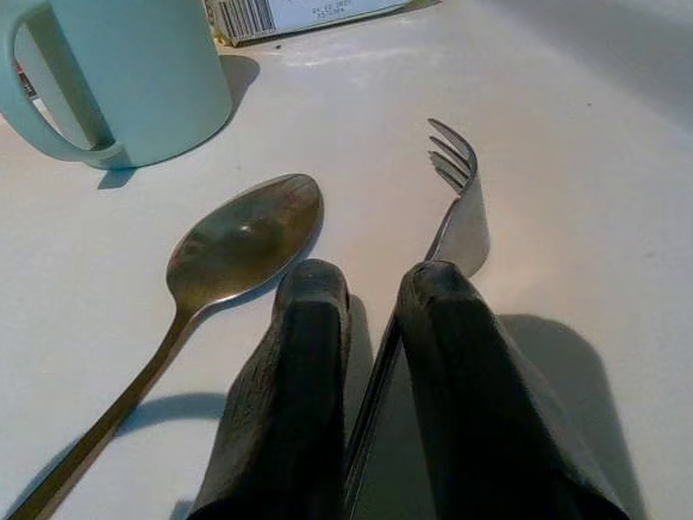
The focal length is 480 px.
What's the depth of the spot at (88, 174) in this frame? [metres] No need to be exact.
roughly 0.20 m
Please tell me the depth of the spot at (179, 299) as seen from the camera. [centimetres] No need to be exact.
roughly 13 cm
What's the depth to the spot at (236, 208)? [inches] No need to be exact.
roughly 6 in
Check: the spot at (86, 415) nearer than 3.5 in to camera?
no
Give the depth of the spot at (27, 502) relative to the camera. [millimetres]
roughly 98 mm
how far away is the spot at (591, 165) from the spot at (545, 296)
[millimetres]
roughly 60 mm
